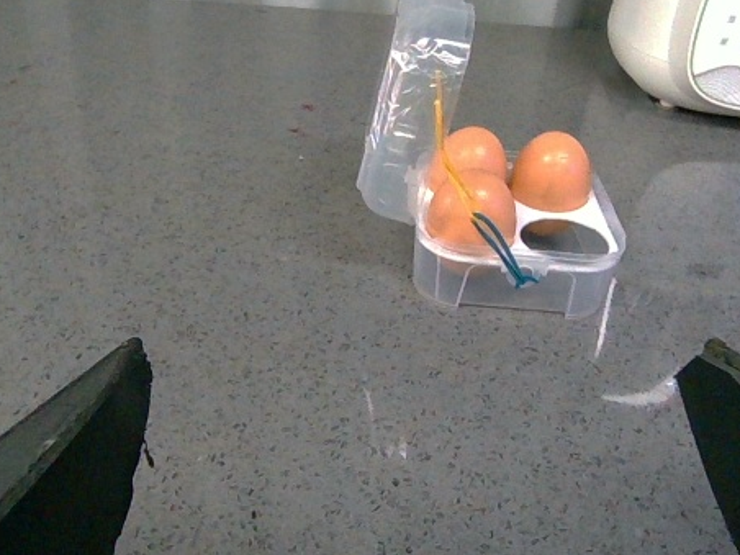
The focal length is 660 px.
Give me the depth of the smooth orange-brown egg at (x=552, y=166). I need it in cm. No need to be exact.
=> 33 centimeters
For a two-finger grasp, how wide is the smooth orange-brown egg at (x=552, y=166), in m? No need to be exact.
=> 0.04 meters
